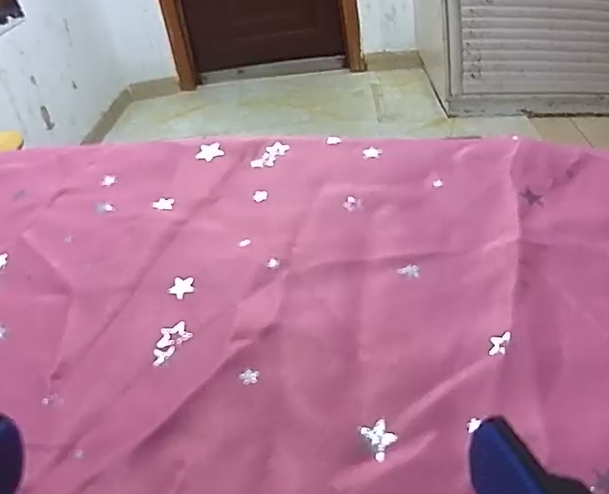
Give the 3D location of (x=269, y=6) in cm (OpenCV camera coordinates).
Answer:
(-14.1, -113.4, 239.6)

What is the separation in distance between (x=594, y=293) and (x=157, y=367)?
16.7cm

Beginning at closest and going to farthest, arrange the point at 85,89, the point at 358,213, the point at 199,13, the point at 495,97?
the point at 358,213 → the point at 495,97 → the point at 85,89 → the point at 199,13

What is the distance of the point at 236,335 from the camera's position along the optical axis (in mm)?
195

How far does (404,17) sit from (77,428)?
253.4 cm

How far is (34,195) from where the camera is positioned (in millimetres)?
304

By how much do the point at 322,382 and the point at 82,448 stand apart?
8.2cm

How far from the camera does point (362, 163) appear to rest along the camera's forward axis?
11.05 inches

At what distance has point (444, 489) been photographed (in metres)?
0.138

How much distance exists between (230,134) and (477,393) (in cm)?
205.9

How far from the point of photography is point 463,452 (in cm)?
14.7

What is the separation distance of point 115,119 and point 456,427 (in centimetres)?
254.6

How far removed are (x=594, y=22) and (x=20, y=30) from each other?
2095mm

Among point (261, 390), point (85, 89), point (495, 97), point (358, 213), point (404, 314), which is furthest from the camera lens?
point (85, 89)

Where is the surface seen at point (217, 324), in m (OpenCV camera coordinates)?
(-0.032, 0.029, 0.201)

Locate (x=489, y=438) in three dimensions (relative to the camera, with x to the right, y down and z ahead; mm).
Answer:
(40, 40, 106)

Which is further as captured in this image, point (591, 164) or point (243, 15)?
point (243, 15)

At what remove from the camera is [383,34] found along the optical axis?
7.971 ft

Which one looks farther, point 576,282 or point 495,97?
point 495,97

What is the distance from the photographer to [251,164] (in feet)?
0.967

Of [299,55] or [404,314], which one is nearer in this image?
[404,314]

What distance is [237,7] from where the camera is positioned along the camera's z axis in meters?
2.400

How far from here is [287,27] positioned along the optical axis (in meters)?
2.455
